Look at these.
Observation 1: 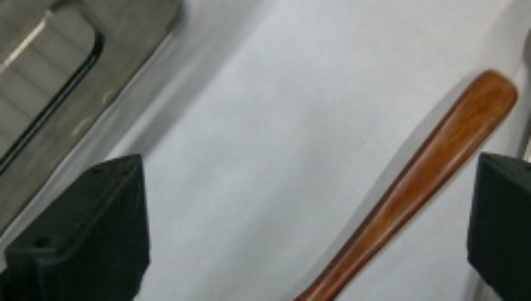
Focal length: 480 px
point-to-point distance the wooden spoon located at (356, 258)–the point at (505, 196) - 3.1 inches
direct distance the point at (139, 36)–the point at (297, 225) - 3.3 inches
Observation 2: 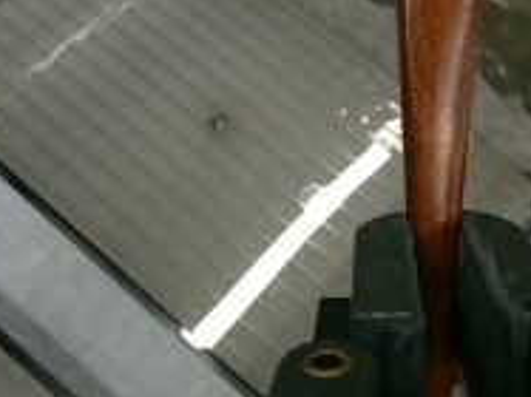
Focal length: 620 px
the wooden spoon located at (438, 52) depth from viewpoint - 3.3 inches
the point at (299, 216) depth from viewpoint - 10.2 inches
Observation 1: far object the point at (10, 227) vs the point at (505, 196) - The point at (10, 227)
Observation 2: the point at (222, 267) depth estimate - 9.9 inches
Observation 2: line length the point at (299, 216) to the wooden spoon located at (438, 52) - 6.9 inches
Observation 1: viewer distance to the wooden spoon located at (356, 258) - 6.3 inches
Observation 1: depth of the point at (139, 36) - 6.3 inches
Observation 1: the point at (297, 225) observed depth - 6.5 inches
